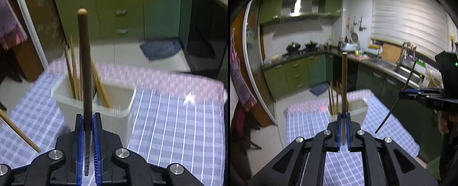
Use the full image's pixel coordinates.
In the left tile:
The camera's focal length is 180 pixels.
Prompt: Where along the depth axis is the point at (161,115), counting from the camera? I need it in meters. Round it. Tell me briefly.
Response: The point at (161,115) lies at roughly 0.44 m from the camera.

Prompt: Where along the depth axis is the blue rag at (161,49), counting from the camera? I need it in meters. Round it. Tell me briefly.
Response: The blue rag at (161,49) lies at roughly 1.82 m from the camera.

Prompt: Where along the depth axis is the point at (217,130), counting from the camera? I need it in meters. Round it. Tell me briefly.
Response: The point at (217,130) lies at roughly 0.39 m from the camera.

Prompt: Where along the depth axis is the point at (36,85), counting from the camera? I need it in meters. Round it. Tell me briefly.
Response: The point at (36,85) lies at roughly 0.56 m from the camera.

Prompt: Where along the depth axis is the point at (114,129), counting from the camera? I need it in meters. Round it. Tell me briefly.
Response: The point at (114,129) lies at roughly 0.30 m from the camera.

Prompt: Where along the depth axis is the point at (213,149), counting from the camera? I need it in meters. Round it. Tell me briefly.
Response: The point at (213,149) lies at roughly 0.36 m from the camera.

